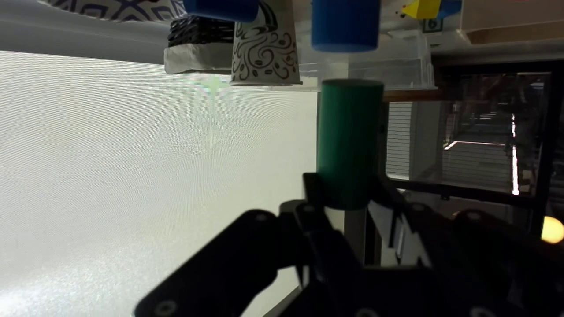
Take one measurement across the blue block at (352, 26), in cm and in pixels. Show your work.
True span ≈ 2.9 cm
Edges: (311, 26), (379, 26)
Span in pixels = 379 - 311 = 68 px
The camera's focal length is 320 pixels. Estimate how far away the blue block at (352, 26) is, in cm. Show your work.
Distance = focal length × true span / span in pixels = 320 × 2.9 / 68 = 13.6 cm
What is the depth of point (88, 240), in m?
0.622
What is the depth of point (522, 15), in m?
0.306
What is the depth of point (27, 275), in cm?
55.5
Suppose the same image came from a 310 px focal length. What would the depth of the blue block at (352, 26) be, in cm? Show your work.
Distance = focal length × true span / span in pixels = 310 × 2.9 / 68 = 13.2 cm
